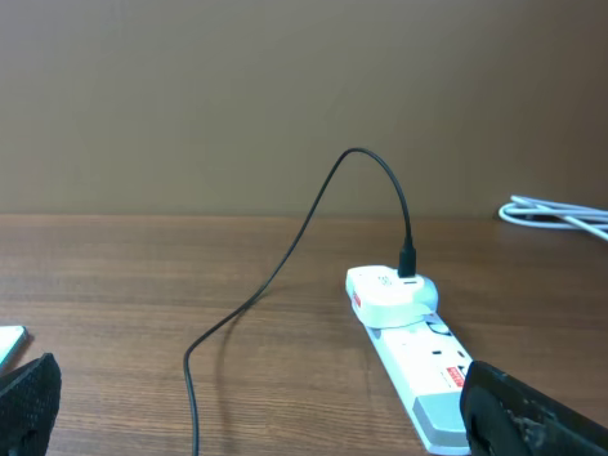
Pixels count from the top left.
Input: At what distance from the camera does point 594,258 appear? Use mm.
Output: Close to 554mm.
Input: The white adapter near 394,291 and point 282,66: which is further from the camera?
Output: I think point 282,66.
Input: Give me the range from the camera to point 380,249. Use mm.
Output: Looks like 558mm.
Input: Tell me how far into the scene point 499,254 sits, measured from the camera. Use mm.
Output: Approximately 558mm.
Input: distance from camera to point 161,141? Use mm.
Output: Approximately 598mm.
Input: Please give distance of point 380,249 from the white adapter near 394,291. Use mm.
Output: It's about 192mm.
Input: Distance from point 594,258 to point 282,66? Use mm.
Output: About 464mm.
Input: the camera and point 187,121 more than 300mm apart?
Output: Yes
